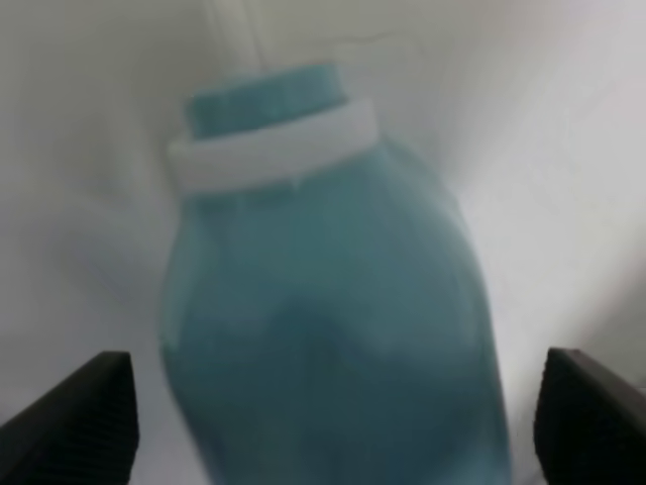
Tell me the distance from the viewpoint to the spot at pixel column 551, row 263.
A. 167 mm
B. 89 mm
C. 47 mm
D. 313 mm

A

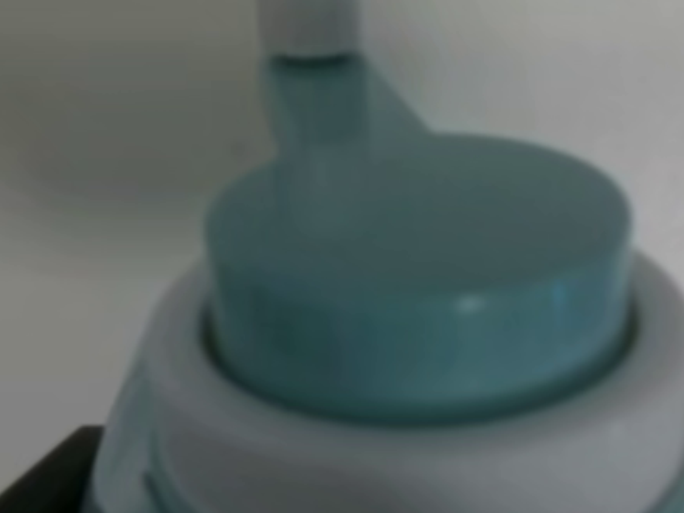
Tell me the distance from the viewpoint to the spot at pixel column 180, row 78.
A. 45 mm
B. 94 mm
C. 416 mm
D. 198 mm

D

